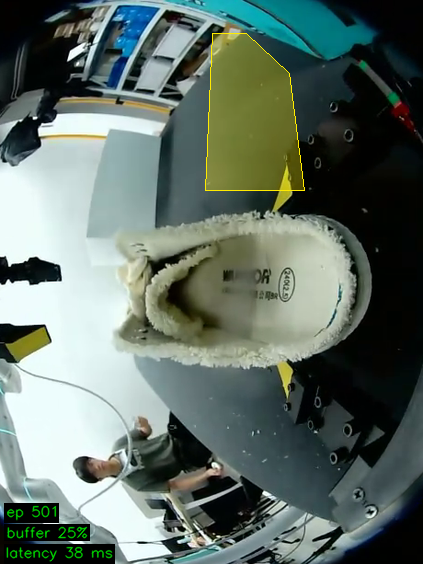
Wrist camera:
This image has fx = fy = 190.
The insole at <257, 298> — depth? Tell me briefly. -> I'd say 11 cm.
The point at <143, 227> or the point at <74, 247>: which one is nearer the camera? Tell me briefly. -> The point at <143, 227> is the nearer one.
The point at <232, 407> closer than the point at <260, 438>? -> no
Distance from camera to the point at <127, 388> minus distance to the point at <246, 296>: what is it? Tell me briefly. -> Something like 118 cm.
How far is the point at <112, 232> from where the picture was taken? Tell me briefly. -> Its depth is about 33 cm.
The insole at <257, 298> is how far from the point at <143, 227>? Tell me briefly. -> 32 cm
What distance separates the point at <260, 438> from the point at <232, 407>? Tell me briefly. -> Best guess: 5 cm.
